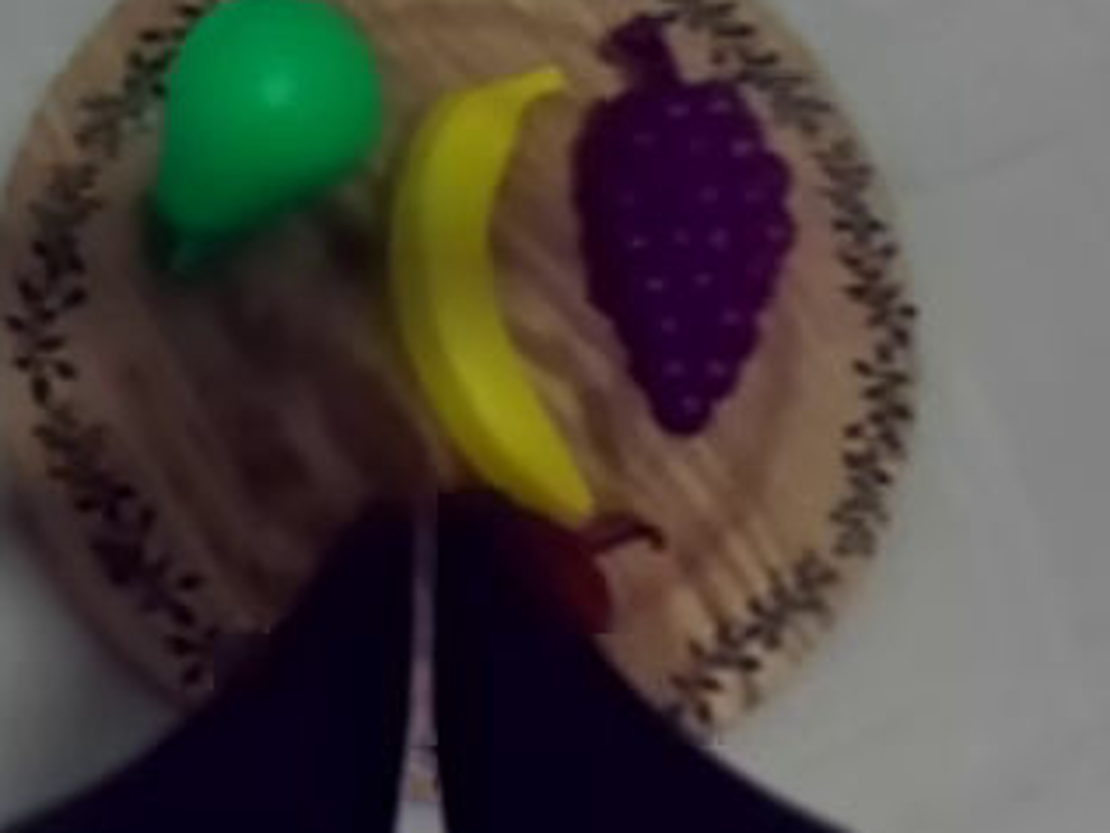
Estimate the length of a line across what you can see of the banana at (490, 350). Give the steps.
Actual size ≈ 12.3 cm
Edge pixels: (470, 90), (501, 492)
Size in pixels = sqrt((501 - 470)^2 + (492 - 90)^2) = 403 px
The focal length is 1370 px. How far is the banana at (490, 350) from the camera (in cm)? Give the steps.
Depth = focal length * actual size / size in pixels = 1370 * 12.3 / 403 = 41.8 cm
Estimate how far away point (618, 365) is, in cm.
44.1
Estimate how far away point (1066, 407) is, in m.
0.478
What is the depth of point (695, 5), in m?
0.464
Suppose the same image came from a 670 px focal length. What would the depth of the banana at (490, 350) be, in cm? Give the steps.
Depth = focal length * actual size / size in pixels = 670 * 12.3 / 403 = 20.4 cm
